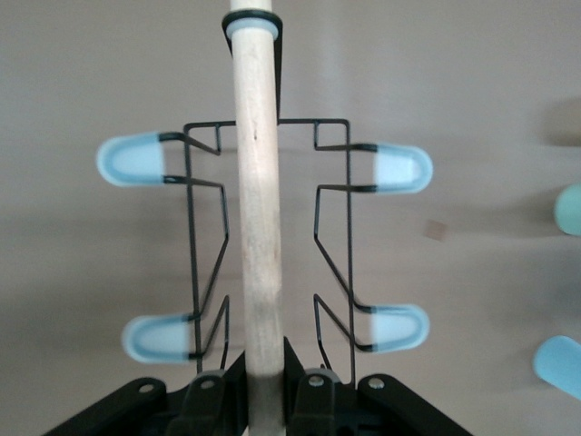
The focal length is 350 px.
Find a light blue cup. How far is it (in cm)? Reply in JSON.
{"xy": [557, 358], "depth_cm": 50.4}
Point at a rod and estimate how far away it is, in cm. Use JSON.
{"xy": [252, 44], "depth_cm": 11.9}
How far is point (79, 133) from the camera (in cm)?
37.7
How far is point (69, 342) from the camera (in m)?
0.409
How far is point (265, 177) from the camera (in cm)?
12.2
